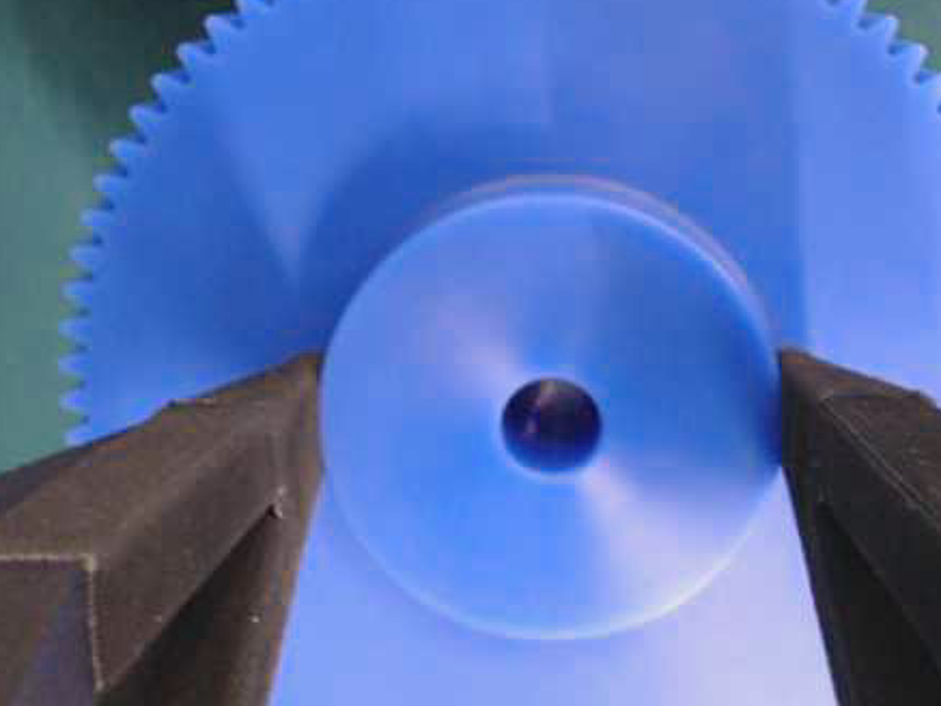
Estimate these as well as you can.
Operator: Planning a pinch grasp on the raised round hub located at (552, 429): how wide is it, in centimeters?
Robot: 4.8 cm
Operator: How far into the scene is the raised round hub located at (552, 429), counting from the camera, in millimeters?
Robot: 151 mm
